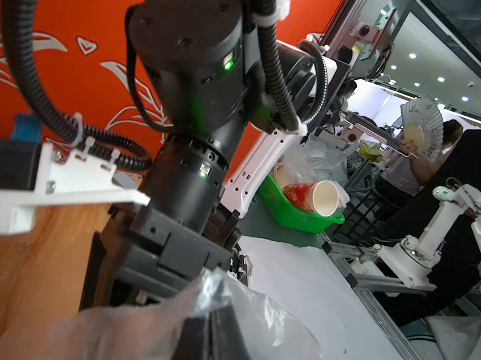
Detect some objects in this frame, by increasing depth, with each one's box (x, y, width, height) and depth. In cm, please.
1. red paper cup: [283, 180, 56, 37]; 61.8 cm
2. green plastic basket: [259, 175, 86, 59]; 72.6 cm

